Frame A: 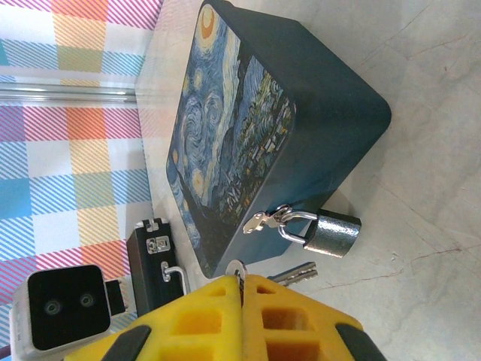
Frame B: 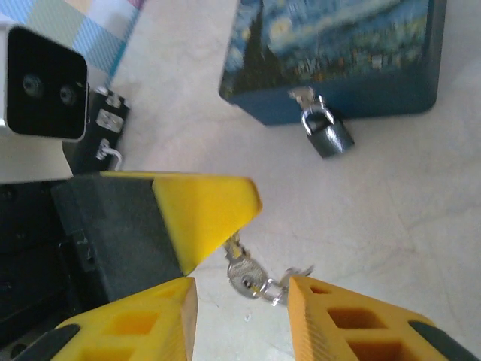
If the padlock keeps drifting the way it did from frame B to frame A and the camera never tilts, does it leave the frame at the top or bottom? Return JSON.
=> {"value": "bottom"}
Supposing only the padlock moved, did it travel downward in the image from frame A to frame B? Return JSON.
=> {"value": "no"}
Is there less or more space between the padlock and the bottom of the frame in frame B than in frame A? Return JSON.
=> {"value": "more"}
